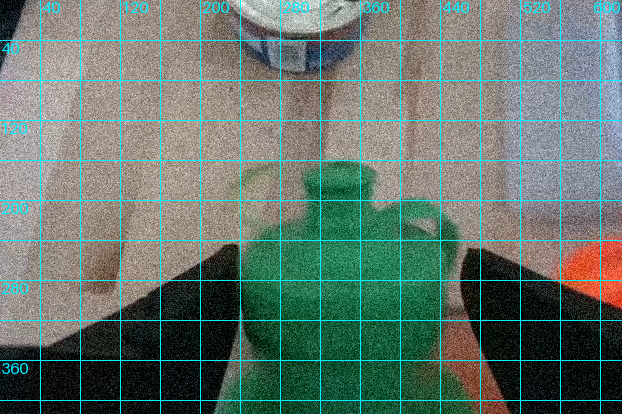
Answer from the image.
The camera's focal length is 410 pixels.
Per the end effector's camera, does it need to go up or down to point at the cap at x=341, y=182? up
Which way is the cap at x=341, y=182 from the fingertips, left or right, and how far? 0.4 centimetres left
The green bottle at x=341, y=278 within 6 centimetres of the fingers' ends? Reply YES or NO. YES
